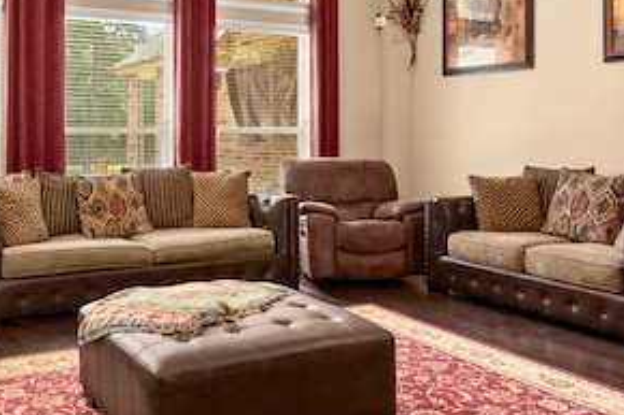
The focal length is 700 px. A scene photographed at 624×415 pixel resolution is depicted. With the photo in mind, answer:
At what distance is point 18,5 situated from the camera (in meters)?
4.95

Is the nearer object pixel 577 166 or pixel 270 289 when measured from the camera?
pixel 270 289

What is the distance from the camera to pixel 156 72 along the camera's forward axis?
19.4 feet

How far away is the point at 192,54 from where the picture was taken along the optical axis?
587 cm

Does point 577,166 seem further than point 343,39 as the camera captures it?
No

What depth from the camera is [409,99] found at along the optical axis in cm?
701

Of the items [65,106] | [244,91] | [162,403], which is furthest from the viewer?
[244,91]

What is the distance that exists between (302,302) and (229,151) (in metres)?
3.55

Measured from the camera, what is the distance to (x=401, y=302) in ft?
16.8

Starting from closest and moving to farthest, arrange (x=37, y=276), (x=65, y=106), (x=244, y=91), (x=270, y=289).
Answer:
(x=270, y=289) < (x=37, y=276) < (x=65, y=106) < (x=244, y=91)

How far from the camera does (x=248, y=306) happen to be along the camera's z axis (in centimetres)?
299

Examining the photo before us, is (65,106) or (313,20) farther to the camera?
(313,20)

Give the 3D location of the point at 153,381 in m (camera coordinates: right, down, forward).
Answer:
(-0.53, 0.57, 2.34)

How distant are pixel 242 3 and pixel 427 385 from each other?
13.6 ft

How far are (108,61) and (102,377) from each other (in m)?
3.55

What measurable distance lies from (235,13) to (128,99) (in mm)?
1365

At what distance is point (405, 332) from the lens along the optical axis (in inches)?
171

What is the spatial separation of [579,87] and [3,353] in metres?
4.45

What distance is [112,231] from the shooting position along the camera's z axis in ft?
15.8

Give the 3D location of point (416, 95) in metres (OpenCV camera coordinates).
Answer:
(1.00, -1.11, 6.93)

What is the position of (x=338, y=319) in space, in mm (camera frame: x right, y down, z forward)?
(95, 441, 2901)

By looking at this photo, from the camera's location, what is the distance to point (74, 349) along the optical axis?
383cm

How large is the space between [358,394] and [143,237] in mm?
2550
